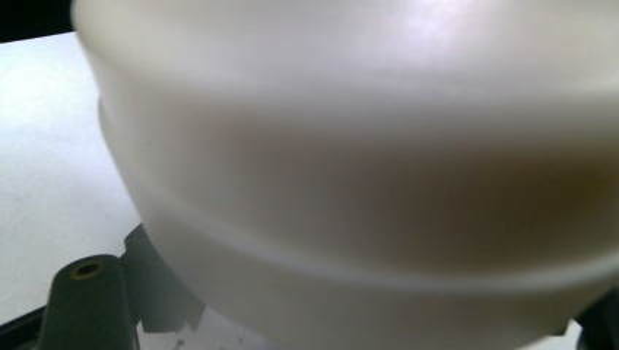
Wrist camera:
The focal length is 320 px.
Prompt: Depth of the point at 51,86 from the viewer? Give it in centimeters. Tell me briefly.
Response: The point at 51,86 appears at a camera distance of 24.4 centimeters.

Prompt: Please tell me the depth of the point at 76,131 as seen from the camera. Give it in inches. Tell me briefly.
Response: Along the camera's viewing axis, the point at 76,131 is 8.0 inches out.

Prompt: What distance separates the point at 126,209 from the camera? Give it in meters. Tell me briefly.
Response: The distance between the lens and the point at 126,209 is 0.158 meters.

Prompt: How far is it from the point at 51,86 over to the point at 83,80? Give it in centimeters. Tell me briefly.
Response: The distance from the point at 51,86 to the point at 83,80 is 2.2 centimeters.

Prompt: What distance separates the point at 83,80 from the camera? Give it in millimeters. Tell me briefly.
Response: Looking through the camera, the point at 83,80 is about 254 millimeters away.

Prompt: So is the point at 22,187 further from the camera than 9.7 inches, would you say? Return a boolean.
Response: false

